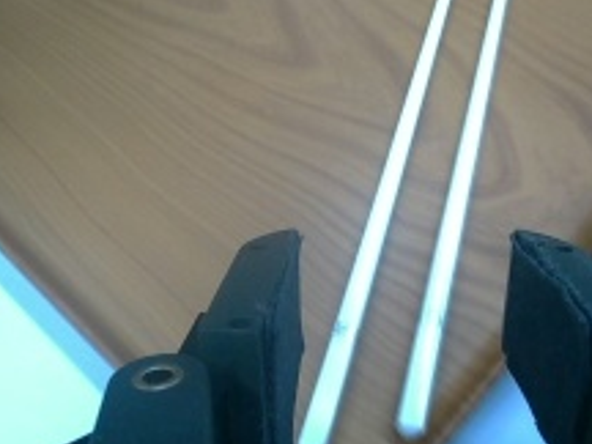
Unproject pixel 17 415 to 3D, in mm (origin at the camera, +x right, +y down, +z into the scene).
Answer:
(-79, 56, 174)

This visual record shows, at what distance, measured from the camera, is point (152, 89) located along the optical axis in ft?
0.775

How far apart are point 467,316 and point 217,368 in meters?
0.114

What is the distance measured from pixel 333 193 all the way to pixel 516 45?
0.327 ft

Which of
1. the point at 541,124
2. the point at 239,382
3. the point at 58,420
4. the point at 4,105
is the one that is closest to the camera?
the point at 239,382

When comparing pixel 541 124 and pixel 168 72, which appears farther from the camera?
pixel 168 72

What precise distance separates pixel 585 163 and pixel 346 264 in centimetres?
9.1

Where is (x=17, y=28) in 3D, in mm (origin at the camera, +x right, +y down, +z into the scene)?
(-114, -80, 262)

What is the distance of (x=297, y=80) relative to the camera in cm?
23.1

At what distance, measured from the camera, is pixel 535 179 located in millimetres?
197

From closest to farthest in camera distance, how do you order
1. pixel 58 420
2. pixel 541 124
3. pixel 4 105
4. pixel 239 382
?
1. pixel 239 382
2. pixel 58 420
3. pixel 541 124
4. pixel 4 105

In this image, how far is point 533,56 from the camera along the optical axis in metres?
0.227

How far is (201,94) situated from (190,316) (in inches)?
3.59

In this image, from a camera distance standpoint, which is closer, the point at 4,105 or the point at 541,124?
the point at 541,124

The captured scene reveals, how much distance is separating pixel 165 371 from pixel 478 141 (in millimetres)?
162

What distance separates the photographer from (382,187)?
7.90 inches

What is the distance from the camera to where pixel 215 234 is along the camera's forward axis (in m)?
0.198

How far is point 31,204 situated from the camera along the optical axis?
8.37 inches

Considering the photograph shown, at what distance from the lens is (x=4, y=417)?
0.572 feet

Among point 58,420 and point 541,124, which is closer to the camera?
point 58,420

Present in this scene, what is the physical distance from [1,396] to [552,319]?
15.9cm

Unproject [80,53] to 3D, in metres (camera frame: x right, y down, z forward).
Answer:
(-0.085, -0.067, 0.251)

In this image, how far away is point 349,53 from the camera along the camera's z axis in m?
0.236
